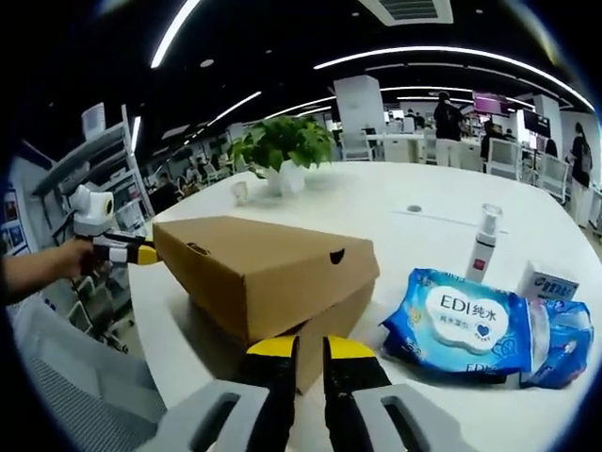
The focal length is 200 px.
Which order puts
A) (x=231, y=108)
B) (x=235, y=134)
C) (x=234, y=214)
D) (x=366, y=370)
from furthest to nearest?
(x=235, y=134)
(x=231, y=108)
(x=234, y=214)
(x=366, y=370)

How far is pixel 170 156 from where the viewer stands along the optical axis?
4932 mm

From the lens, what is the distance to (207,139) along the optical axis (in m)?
5.363

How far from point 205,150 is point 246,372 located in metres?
6.631

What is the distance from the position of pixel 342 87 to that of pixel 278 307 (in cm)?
598.1

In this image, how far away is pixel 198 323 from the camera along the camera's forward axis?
25.8 centimetres

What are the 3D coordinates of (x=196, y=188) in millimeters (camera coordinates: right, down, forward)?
(-2844, -1070, 4851)

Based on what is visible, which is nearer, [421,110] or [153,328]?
[153,328]

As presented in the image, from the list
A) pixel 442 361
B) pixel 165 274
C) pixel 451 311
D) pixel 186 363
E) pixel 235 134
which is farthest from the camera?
pixel 235 134

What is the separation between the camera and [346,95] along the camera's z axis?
14.907ft

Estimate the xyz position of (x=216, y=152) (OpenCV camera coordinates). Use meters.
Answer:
(-2.671, -2.354, 5.605)

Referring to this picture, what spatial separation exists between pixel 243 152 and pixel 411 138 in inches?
112.92

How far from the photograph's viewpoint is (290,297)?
0.337ft

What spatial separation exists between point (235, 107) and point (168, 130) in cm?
207.1

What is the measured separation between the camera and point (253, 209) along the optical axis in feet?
2.231

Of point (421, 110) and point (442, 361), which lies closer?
point (442, 361)

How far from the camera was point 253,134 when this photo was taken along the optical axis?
1.840ft

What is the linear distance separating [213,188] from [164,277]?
1.163 meters

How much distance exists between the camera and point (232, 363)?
18.9 centimetres

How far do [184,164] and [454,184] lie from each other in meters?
6.506

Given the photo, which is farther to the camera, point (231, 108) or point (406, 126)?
point (231, 108)

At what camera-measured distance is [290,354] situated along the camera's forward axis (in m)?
0.078

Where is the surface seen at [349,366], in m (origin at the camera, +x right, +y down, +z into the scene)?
(0.020, 0.059, 0.068)
